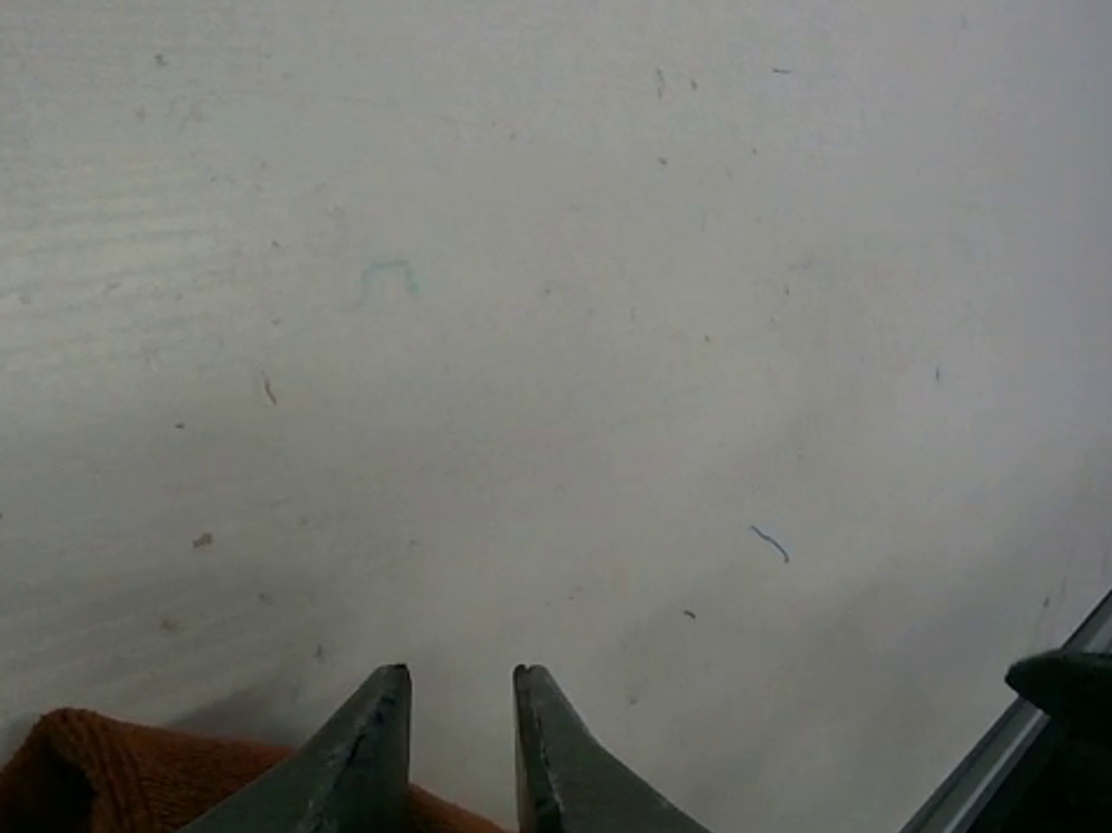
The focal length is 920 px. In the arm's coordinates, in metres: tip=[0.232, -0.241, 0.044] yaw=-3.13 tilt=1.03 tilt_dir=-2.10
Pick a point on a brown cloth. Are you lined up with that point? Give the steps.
Brown cloth: pixel (94, 789)
Going straight down, the gripper lands at: (342, 653)
Offset right in the image ≈ -0.048 m
Offset up in the image ≈ -0.016 m
Image right, in the arm's axes = (cos(yaw), sin(yaw)) = (cos(-3.13), sin(-3.13)) = (-1.000, -0.012)
Image up, in the arm's axes = (-sin(yaw), cos(yaw)) = (0.012, -1.000)
Move = offset right × image right + offset up × image up = -0.048 × (-1.000, -0.012) + (-0.016) × (0.012, -1.000) = (0.048, 0.017) m
Goal = tip + move = (0.232, -0.241) + (0.048, 0.017) = (0.280, -0.224) m
Length of the move = √(0.048² + 0.017²) = 0.051 m
Lined up (within 0.02 m)? 0.051 ≥ 0.02, so no
